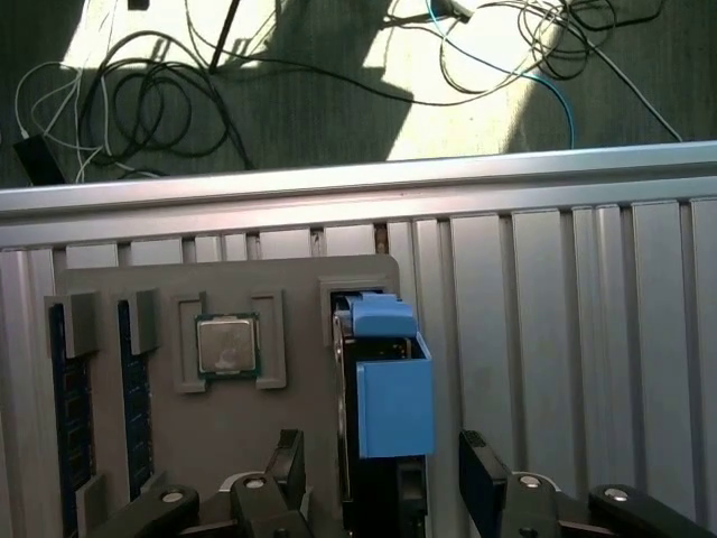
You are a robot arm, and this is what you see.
closer one? the spot at pixel column 282, row 235 / the spot at pixel column 269, row 101
=> The spot at pixel column 282, row 235
need distance the spot at pixel column 282, row 235 to the spot at pixel column 297, row 79
=> About 37.7 in
Where along the depth axis is the spot at pixel column 297, row 79, counting from the camera?
=> About 43.5 in
Between the spot at pixel column 549, row 456 and the spot at pixel column 10, row 218, what's the distance?
=> About 14.7 in
how far away is the spot at pixel column 549, row 456 from the camera in this shot
=> About 11.3 in
Tell me which of the spot at pixel column 251, row 203 and the spot at pixel column 92, row 122 sits nearer to the lens.
=> The spot at pixel column 251, row 203
